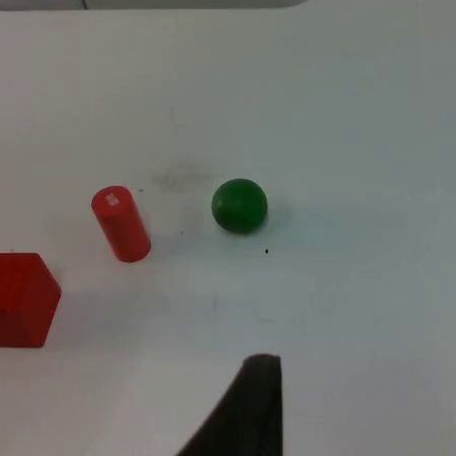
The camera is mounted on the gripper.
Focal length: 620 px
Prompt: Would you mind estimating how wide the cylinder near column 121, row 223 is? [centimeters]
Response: 2.8 centimeters

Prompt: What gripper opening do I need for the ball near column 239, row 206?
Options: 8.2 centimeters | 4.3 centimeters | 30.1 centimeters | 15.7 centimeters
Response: 4.3 centimeters

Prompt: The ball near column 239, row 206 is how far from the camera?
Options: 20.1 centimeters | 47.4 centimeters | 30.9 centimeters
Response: 47.4 centimeters

